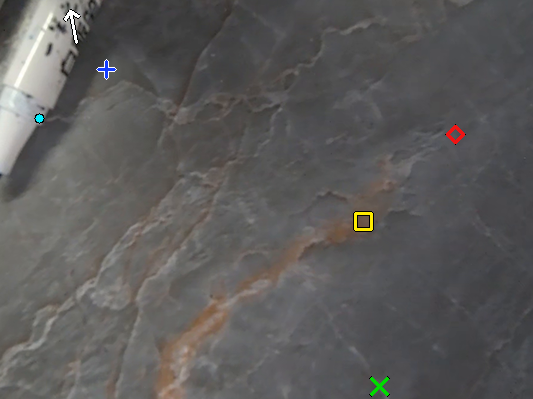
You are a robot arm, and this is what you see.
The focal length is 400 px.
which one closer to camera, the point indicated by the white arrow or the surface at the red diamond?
The point indicated by the white arrow.
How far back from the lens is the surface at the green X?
Roughly 0.114 meters.
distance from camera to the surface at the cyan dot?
Roughly 0.096 meters.
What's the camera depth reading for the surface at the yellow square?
Roughly 0.115 meters.
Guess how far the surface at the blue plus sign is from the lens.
Roughly 0.101 meters.
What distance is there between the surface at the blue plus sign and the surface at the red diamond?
Roughly 0.095 meters.
